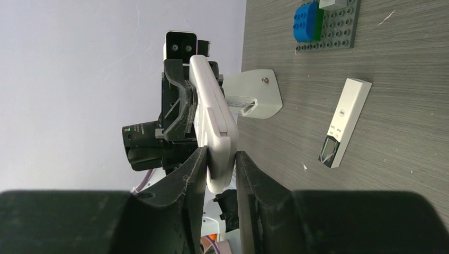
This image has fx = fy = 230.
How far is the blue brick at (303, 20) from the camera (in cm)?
42.5
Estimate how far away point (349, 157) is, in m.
0.384
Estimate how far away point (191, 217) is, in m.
0.084
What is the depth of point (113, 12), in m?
0.602
